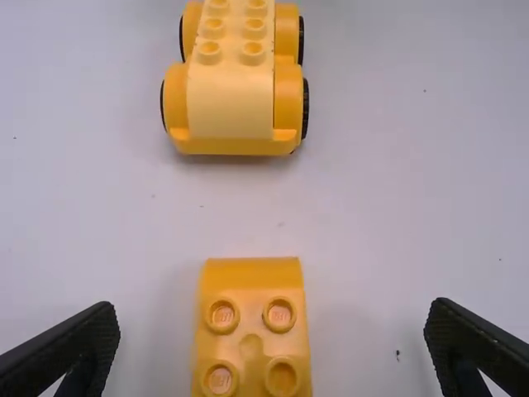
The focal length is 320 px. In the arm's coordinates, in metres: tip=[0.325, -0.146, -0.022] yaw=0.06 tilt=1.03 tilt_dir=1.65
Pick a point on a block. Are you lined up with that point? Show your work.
Block: at (252, 339)
Going straight down, the gripper lands at: (273, 318)
Error right in the image ≈ -0.005 m
Error up in the image ≈ -0.007 m
Image right, in the arm's axes = (cos(yaw), sin(yaw)) = (cos(0.06), sin(0.06)) = (0.998, 0.060)
Image up, in the arm's axes = (-sin(yaw), cos(yaw)) = (-0.060, 0.998)
Move = error right × image right + error up × image up = -0.005 × (0.998, 0.060) + (-0.007) × (-0.060, 0.998) = (-0.005, -0.007) m
Goal = tip + move = (0.325, -0.146) + (-0.005, -0.007) = (0.320, -0.153) m
Length of the move = √((-0.005)² + (-0.007)²) = 0.009 m
Lined up (within 0.02 m)? 0.009 < 0.02, so yes
